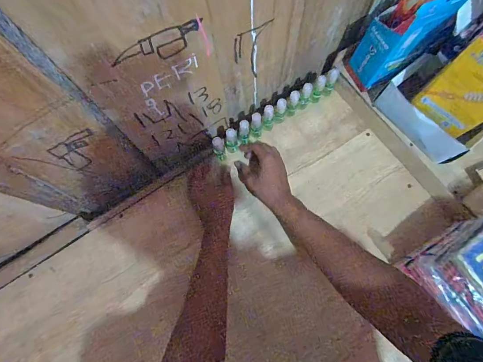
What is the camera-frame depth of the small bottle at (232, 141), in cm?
60.2
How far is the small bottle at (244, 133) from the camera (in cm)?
60.4
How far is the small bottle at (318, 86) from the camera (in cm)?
63.4
